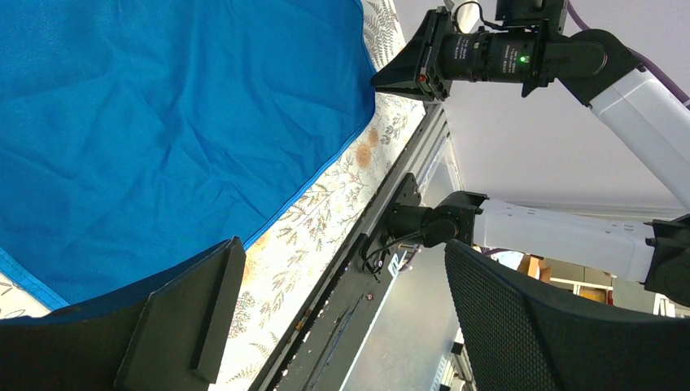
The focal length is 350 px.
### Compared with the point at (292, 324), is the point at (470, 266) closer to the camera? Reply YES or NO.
YES

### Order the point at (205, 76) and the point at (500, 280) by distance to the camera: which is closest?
The point at (500, 280)

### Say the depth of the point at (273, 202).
0.390 m

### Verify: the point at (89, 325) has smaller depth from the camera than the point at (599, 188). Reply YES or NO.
YES

